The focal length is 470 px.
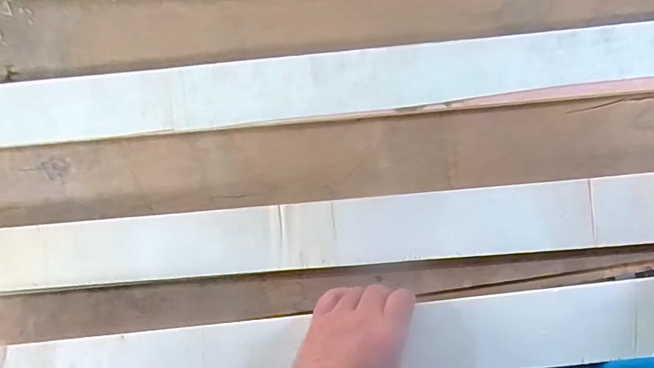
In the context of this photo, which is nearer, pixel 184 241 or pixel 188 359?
pixel 188 359

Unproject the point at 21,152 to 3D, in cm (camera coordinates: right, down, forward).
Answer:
(-35.7, -3.3, 63.6)

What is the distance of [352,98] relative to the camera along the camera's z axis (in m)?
0.531

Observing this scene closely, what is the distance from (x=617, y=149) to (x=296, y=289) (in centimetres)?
38.5

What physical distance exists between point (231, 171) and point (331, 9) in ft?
0.708

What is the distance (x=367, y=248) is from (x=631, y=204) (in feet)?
0.885

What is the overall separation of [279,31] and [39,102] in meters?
0.294

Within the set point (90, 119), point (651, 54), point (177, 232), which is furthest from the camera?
point (90, 119)

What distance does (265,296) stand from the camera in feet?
1.798

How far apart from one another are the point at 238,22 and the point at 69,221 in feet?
0.964

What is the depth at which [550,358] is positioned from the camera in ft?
1.294

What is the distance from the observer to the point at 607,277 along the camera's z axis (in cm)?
47.9

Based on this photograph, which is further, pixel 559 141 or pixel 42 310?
pixel 42 310

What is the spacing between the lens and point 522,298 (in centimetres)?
40.9

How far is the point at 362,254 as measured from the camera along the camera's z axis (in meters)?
0.490

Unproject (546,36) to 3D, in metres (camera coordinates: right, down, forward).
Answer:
(0.229, -0.152, 0.479)

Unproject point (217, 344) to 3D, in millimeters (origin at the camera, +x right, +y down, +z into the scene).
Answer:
(-103, 156, 465)

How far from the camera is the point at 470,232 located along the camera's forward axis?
46.1 cm

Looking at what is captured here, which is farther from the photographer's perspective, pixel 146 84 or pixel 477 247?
pixel 146 84

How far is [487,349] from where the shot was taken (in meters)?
0.406

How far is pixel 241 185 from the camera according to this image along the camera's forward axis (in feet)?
1.859

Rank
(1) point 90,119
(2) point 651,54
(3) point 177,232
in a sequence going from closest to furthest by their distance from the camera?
(2) point 651,54, (3) point 177,232, (1) point 90,119

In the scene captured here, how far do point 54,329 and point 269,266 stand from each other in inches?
11.21
